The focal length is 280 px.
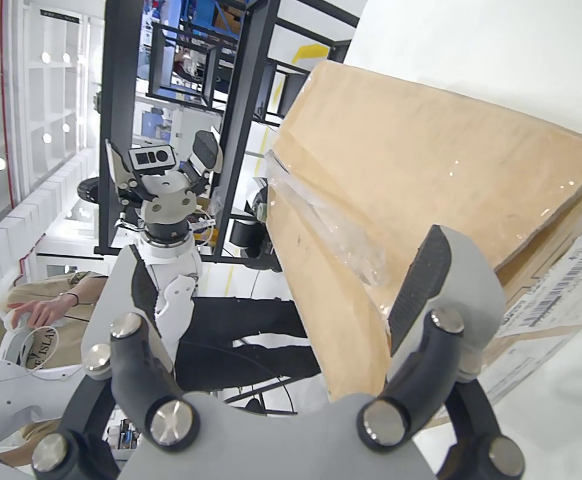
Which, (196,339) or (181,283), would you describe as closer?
(181,283)

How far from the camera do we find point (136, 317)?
8.1 centimetres

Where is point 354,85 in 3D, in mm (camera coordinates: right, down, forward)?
(57, -140, 243)

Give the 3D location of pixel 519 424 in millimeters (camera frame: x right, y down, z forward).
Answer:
(200, 163, 249)

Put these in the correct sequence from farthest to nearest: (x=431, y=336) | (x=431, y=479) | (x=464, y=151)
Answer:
(x=464, y=151)
(x=431, y=336)
(x=431, y=479)

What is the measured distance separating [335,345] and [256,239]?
1286 millimetres

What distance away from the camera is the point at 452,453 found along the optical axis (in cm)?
7.1

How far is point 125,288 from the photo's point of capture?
0.307ft

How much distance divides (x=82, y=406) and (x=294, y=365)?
3.479ft

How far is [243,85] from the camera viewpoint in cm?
76.7

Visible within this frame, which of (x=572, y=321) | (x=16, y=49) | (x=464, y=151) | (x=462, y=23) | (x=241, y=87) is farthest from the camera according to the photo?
(x=16, y=49)

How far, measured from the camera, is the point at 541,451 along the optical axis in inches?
9.05

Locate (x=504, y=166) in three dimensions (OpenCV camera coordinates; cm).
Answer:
(10.1, -3.4, 12.7)

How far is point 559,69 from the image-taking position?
22.1 centimetres

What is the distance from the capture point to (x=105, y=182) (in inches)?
27.49

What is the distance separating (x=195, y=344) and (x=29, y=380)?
0.491 metres

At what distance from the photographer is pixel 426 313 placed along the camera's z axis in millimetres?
76

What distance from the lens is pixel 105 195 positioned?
0.716 meters

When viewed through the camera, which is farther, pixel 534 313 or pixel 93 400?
pixel 534 313

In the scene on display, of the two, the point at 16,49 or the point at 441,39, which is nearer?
the point at 441,39

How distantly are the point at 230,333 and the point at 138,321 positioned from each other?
3.122 ft

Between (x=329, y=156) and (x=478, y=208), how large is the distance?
0.152m

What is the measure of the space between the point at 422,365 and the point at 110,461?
0.247 ft
